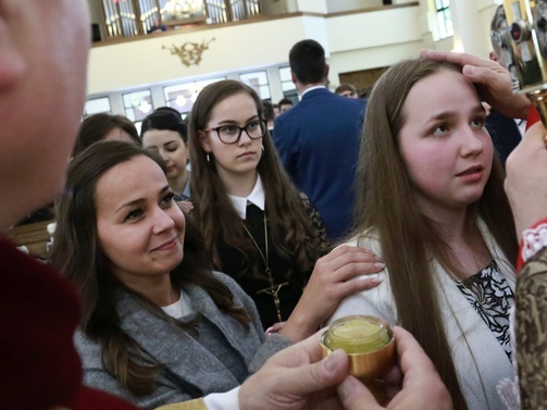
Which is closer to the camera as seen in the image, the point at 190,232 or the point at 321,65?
the point at 190,232

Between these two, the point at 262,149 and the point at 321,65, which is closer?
the point at 262,149

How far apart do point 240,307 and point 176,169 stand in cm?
195

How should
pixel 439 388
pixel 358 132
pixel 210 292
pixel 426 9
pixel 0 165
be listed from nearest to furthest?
pixel 0 165
pixel 439 388
pixel 210 292
pixel 358 132
pixel 426 9

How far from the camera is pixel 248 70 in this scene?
611 inches

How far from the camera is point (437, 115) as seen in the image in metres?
1.73

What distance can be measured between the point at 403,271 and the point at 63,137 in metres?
1.24

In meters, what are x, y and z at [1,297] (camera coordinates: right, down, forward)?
(-0.21, 0.07, 0.48)

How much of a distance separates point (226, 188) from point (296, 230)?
15.6 inches

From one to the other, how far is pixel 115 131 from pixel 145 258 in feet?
4.98

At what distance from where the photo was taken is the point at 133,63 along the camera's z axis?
1487 centimetres

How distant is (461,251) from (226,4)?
1671 centimetres

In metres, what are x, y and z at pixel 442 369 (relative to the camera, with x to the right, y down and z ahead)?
(0.41, 0.40, 1.51)

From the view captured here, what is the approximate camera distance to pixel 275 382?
113 cm

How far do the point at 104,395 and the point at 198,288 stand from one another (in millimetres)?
1362

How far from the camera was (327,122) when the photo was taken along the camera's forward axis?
11.8 feet

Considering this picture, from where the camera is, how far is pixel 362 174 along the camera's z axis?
1.95 m

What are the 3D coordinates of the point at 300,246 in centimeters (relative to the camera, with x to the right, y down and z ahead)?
(12, 19, 279)

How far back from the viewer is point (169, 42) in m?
15.0

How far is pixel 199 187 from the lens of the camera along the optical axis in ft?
9.63

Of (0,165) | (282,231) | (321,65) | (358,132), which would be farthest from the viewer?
(321,65)

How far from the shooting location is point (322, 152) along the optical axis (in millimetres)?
3554

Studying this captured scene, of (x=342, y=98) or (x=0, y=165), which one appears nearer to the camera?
(x=0, y=165)
